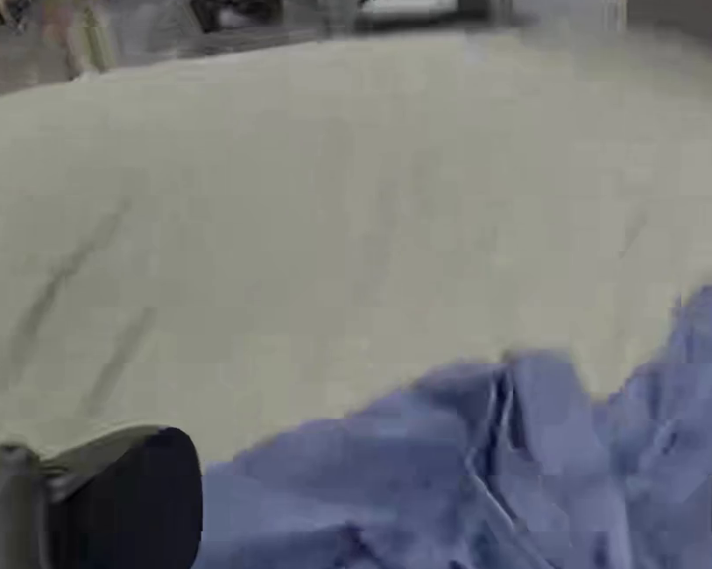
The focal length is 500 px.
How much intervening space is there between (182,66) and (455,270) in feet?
2.650

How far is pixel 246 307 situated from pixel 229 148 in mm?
285

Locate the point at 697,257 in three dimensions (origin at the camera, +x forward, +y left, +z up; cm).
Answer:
(37.1, -30.0, 1.4)

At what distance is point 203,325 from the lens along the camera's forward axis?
1.056ft

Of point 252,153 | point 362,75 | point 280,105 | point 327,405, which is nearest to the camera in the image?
point 327,405

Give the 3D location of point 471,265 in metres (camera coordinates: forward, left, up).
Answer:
(0.375, -0.088, 0.014)

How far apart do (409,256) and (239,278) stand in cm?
13.0

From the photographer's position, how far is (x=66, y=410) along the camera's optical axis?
25.9cm

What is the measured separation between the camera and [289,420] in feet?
0.866

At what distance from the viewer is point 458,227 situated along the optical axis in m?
0.418

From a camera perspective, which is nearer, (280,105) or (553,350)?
(553,350)

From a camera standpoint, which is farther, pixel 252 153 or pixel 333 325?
pixel 252 153

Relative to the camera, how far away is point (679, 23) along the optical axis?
33.37 inches

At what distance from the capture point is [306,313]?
1.093 feet

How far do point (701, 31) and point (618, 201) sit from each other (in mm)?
741

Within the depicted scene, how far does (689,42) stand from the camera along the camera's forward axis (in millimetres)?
837

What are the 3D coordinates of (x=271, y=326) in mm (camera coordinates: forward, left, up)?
(323, 55, -28)

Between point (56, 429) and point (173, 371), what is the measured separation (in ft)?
0.261

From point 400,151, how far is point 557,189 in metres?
0.181

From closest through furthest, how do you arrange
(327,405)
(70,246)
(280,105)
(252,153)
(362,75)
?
(327,405) → (70,246) → (252,153) → (280,105) → (362,75)

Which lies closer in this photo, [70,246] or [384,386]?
[384,386]

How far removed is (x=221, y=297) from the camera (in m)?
0.345

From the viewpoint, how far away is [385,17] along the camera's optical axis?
88.88 inches
